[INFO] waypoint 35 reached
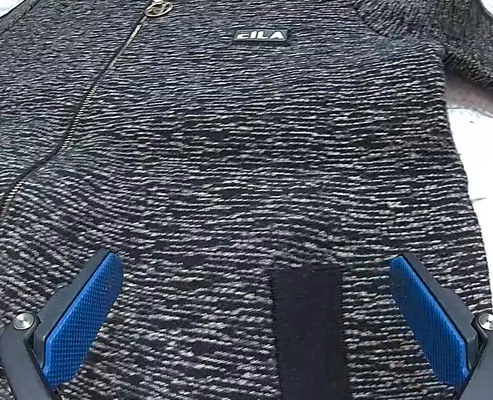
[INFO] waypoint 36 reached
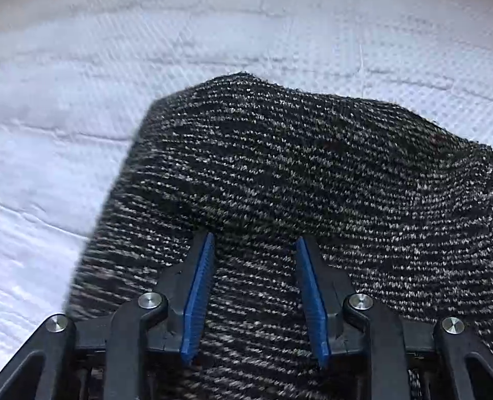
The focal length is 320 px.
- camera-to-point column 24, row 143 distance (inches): 8.4
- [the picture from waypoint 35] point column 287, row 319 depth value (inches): 4.7
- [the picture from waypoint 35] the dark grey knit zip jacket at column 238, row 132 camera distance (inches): 6.8
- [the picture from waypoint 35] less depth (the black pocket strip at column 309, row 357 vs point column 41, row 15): black pocket strip at column 309, row 357
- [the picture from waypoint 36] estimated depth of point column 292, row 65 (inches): 8.1
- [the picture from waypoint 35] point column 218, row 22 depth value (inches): 9.5
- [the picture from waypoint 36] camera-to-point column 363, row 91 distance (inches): 7.5
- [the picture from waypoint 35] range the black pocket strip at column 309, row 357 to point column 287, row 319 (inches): 0.7
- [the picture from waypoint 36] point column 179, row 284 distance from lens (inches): 3.3
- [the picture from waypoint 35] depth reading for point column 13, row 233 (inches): 5.1
